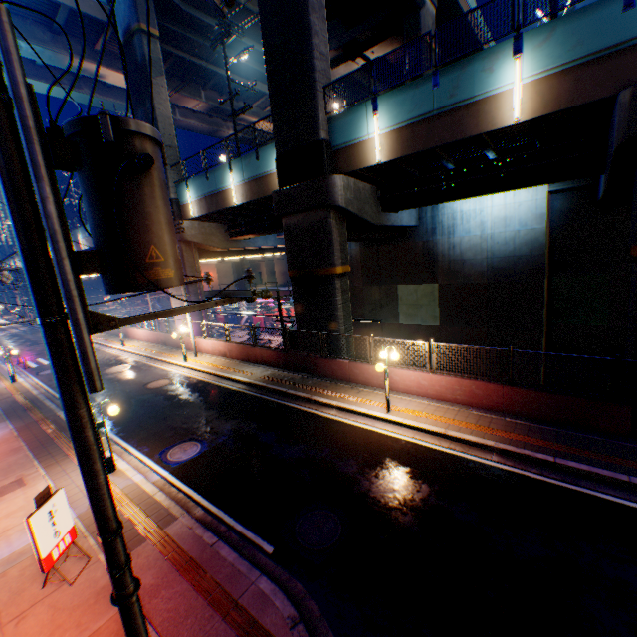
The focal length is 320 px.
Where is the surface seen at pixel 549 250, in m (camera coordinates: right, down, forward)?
(14.19, -4.18, 19.53)

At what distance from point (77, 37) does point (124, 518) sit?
3558 centimetres

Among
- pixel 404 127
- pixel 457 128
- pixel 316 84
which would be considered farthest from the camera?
pixel 316 84

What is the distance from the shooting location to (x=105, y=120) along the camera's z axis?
2811mm

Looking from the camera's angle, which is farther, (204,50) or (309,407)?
(204,50)

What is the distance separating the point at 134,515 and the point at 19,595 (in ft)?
7.09

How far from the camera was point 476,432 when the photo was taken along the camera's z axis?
9703 millimetres

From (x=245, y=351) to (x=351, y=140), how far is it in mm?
12315

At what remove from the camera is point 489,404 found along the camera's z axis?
423 inches

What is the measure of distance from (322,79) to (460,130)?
6938 millimetres

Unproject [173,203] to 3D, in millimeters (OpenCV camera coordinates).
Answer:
(-10607, -8420, 23328)

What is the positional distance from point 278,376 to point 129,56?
25021mm

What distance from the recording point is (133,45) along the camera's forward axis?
71.7 ft

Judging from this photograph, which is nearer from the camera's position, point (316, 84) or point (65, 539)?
point (65, 539)

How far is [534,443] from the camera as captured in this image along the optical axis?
890cm

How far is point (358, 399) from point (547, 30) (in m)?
13.4

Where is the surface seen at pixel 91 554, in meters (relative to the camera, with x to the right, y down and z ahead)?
(-4.88, 5.07, 6.83)

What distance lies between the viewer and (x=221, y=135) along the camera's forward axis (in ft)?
143

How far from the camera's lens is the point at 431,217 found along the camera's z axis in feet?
69.9

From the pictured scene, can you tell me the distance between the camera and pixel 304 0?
13.5 metres

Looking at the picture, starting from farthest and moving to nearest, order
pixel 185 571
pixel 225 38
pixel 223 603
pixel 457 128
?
pixel 225 38, pixel 457 128, pixel 185 571, pixel 223 603

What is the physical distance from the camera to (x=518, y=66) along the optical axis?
33.3ft

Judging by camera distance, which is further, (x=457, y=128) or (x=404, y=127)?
(x=404, y=127)
